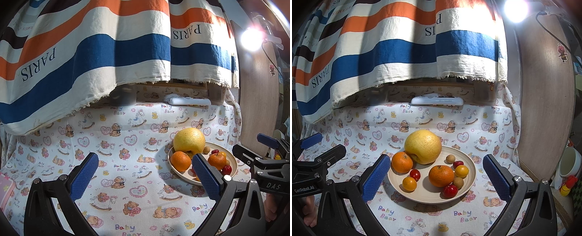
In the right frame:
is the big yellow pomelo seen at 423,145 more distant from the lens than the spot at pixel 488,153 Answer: No.
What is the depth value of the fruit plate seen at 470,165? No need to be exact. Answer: Approx. 24 cm.
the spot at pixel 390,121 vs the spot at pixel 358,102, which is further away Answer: The spot at pixel 358,102.
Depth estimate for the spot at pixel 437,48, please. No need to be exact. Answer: Approx. 23 cm.
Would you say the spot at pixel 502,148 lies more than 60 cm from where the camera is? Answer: No.
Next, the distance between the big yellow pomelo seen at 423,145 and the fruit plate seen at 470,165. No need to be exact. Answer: Approx. 12 cm.
